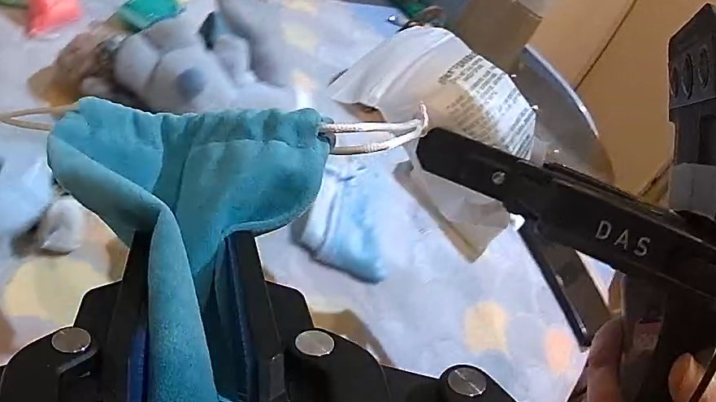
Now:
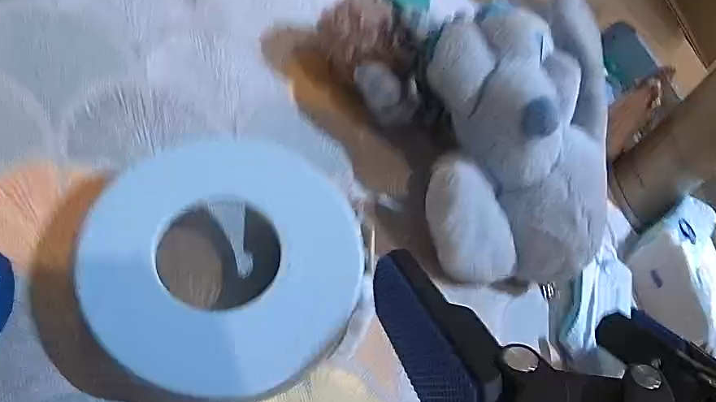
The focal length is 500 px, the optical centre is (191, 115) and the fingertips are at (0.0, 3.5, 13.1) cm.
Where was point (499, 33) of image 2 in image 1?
[161, 36]
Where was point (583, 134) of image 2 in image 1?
[262, 84]
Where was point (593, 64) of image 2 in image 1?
[263, 32]
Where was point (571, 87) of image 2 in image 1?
[236, 55]
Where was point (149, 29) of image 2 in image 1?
out of view
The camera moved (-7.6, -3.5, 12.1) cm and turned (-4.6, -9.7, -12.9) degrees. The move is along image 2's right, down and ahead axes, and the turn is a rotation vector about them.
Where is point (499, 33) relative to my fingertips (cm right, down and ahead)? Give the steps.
Same point in image 1: (161, 36)
Lens distortion: too large to triangulate
Depth by eye ≈ 16.5 cm
Right of the camera ≈ 11.9 cm
Down from the camera ≈ -3.2 cm
Offset = (right, down, depth) − fingertips = (11.9, -3.2, 16.5) − (0.0, 3.5, 13.1) = (11.9, -6.7, 3.4) cm
Would the fingertips close on that exact spot? no
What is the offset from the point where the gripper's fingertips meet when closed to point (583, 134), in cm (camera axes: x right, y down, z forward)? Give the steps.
Same point in image 1: (262, 84)
Lens distortion: too large to triangulate
Depth by eye ≈ 17.3 cm
Right of the camera ≈ 17.5 cm
Down from the camera ≈ 0.8 cm
Offset = (right, down, depth) − fingertips = (17.5, 0.8, 17.3) − (0.0, 3.5, 13.1) = (17.5, -2.7, 4.2) cm
Would the fingertips close on that exact spot? no
